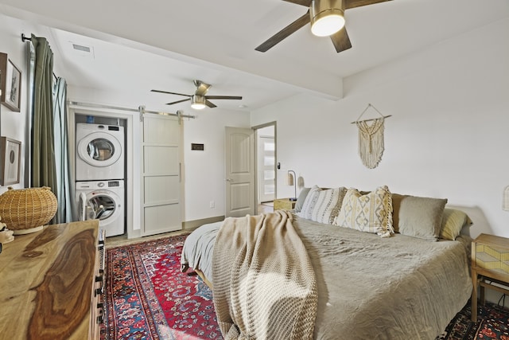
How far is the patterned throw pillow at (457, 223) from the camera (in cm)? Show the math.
Endpoints: (459, 209), (453, 240)
Real size ~ 28.8 cm
Apparent size = sqrt((459 - 453)**2 + (240 - 209)**2) = 32 px
Focal length ~ 230 px
Distance from the camera = focal length * real size / apparent size = 230 * 28.8 / 32 = 207.0 cm
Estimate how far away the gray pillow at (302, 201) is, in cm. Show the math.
Endpoints: (306, 187), (295, 212)
Real size ~ 37.3 cm
Apparent size = sqrt((306 - 295)**2 + (212 - 187)**2) = 27 px
Distance from the camera = focal length * real size / apparent size = 230 * 37.3 / 27 = 317.7 cm
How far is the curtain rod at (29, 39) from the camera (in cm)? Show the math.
Endpoints: (20, 34), (58, 77)
Real size ~ 44.4 cm
Apparent size = sqrt((58 - 20)**2 + (77 - 34)**2) = 57 px
Distance from the camera = focal length * real size / apparent size = 230 * 44.4 / 57 = 179.2 cm
